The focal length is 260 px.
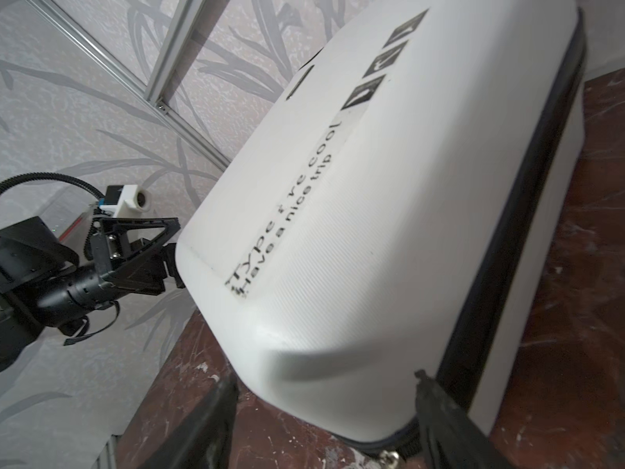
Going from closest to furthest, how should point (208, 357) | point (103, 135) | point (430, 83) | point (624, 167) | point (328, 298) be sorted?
point (328, 298) → point (430, 83) → point (624, 167) → point (208, 357) → point (103, 135)

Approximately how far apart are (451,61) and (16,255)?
45.1cm

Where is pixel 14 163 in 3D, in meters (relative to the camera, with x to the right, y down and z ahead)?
(-0.655, -0.147, 0.609)

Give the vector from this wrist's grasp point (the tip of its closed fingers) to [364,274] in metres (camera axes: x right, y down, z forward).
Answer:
(0.019, -0.036, 0.014)

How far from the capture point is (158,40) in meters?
0.600

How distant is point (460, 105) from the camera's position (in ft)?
0.410

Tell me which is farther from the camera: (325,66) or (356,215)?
(325,66)

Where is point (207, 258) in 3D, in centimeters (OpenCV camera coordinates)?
(-7.7, 1.7, 19.9)

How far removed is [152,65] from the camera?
0.672m

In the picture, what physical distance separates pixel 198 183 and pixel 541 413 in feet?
2.904

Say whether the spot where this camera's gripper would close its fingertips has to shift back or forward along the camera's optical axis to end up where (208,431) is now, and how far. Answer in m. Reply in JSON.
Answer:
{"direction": "back", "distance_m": 0.021}

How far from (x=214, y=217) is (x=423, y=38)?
20.6 cm

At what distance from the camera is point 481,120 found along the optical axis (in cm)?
12.6

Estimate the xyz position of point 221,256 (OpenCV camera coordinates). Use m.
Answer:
(-0.060, 0.014, 0.179)

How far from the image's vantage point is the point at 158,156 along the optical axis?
783mm

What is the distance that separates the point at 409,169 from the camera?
11.7 cm

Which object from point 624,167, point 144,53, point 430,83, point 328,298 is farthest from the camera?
point 144,53

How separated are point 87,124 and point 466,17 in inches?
33.88

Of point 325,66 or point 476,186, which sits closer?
point 476,186

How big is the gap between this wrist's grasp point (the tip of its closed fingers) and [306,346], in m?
0.015

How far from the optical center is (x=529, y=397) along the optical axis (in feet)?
0.634

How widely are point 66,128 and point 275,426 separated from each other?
2.597 feet

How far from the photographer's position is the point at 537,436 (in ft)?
0.591

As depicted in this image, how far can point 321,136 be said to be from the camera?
173 mm

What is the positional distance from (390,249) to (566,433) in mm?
195

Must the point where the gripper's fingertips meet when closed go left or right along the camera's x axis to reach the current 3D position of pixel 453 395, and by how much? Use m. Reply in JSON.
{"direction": "right", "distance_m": 0.065}

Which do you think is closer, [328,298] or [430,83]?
[328,298]
